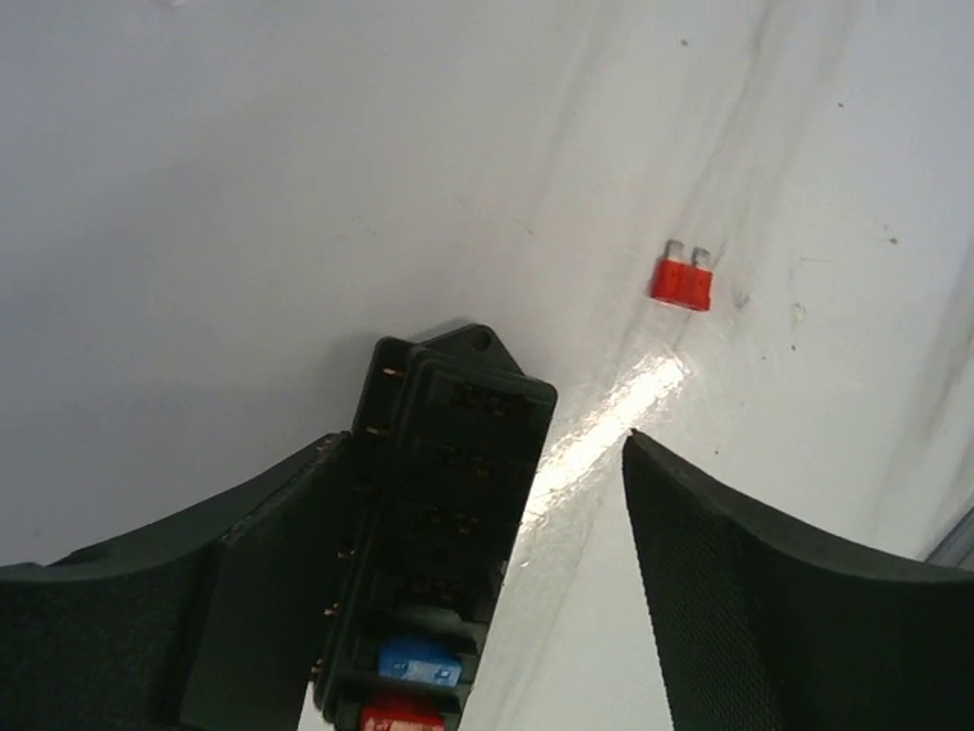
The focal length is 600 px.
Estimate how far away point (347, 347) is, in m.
0.158
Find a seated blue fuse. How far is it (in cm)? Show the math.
Pixel: (407, 658)
Opposite edges: (379, 654), (460, 667)
Apparent size = √((460 − 379)² + (667 − 654)²) = 82 px
True size ≈ 1.9 cm
Depth = focal length × true size ÷ apparent size = 600 × 1.9 ÷ 82 = 13.9 cm
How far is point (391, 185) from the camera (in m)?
0.157
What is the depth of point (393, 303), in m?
0.160
